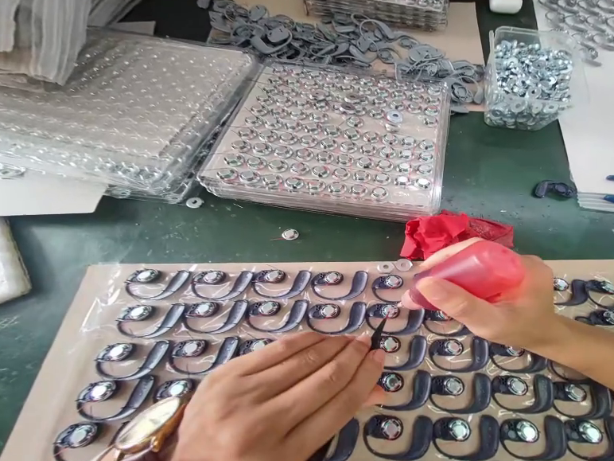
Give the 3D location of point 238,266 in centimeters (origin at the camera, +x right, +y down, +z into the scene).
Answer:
(-6.3, 4.8, 27.6)

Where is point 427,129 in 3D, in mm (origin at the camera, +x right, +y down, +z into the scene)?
(120, -138, 235)

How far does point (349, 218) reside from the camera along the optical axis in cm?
27.6

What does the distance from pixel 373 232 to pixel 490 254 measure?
0.158m

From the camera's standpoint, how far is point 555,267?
0.196 metres

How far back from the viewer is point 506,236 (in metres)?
0.212

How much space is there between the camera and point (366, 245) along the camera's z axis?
0.260m

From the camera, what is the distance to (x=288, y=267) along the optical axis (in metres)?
0.264

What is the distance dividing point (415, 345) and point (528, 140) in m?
0.373

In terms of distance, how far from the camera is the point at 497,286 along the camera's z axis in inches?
4.23

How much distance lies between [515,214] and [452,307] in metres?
0.215

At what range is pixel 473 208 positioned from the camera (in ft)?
0.812

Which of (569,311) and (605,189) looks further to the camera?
(605,189)

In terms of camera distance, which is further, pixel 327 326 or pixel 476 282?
pixel 327 326

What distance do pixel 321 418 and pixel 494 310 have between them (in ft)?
0.381

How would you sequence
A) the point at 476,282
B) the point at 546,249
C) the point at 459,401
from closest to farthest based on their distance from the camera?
1. the point at 476,282
2. the point at 459,401
3. the point at 546,249

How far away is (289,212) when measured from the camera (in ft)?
0.972

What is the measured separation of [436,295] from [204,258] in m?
0.237

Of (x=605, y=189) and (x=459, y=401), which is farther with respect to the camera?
(x=605, y=189)

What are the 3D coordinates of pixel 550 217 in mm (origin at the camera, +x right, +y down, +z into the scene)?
(278, -23, 221)

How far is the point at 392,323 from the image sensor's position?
212 mm

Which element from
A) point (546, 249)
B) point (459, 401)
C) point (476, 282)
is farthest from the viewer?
point (546, 249)

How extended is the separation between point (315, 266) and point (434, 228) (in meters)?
0.128
